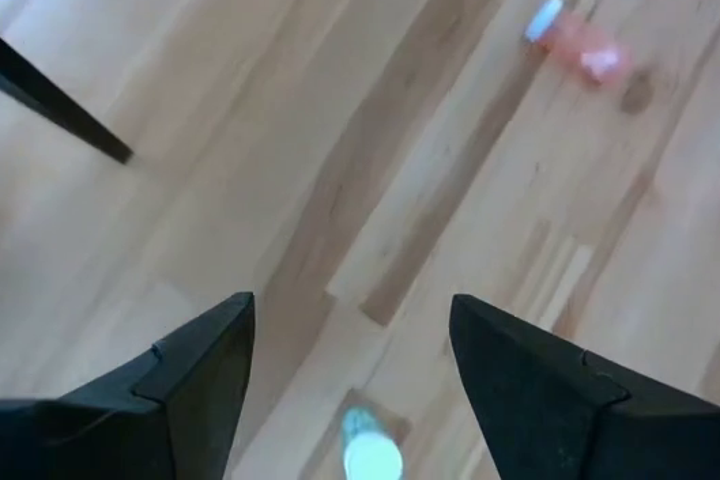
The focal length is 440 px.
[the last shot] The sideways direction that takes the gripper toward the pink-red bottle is right.
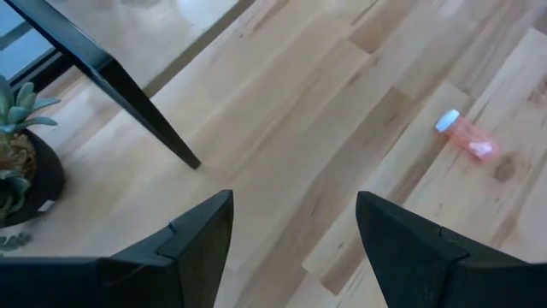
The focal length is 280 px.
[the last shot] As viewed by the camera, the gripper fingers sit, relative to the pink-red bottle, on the left.
